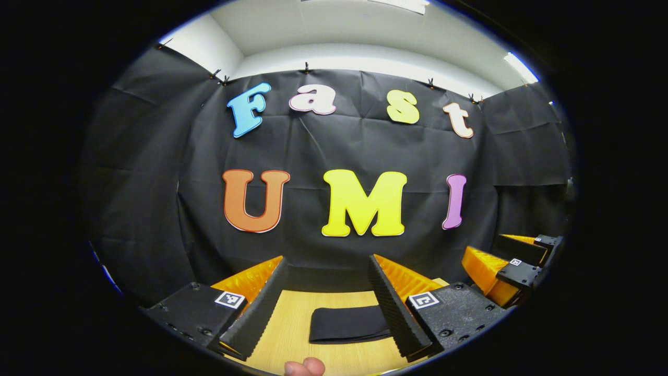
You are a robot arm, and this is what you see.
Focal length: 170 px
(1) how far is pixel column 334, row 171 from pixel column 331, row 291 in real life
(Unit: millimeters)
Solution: Measured point to point, pixel column 331, row 291 and pixel column 334, row 171 are 431 millimetres apart.
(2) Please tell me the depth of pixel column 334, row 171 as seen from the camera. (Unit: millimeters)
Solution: The distance between the lens and pixel column 334, row 171 is 433 millimetres.
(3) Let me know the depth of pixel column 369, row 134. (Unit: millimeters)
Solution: The distance from the camera to pixel column 369, row 134 is 442 millimetres.
